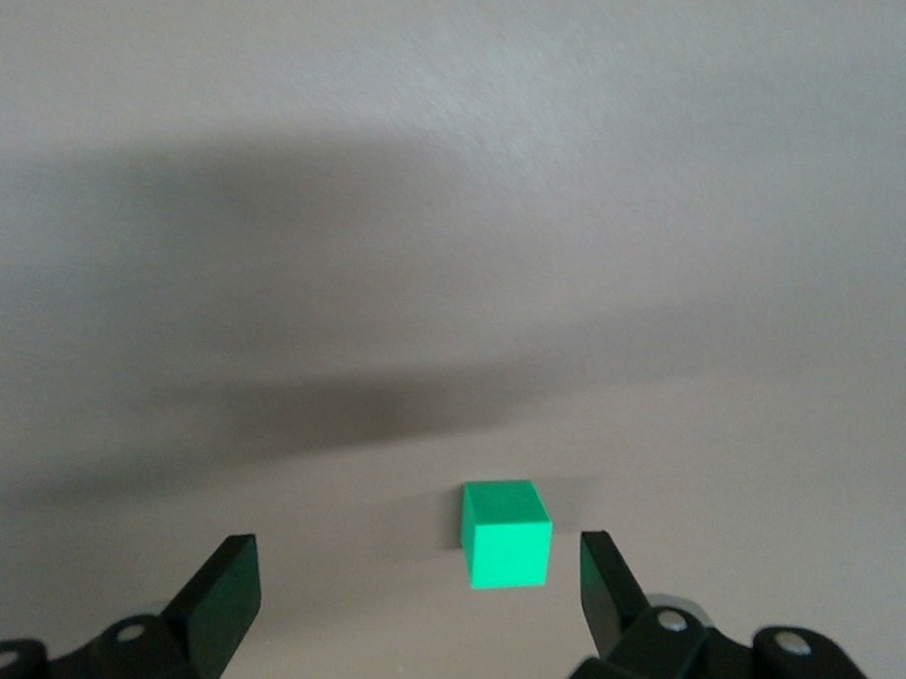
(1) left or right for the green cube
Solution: right
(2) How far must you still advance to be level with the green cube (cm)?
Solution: roughly 7.3 centimetres
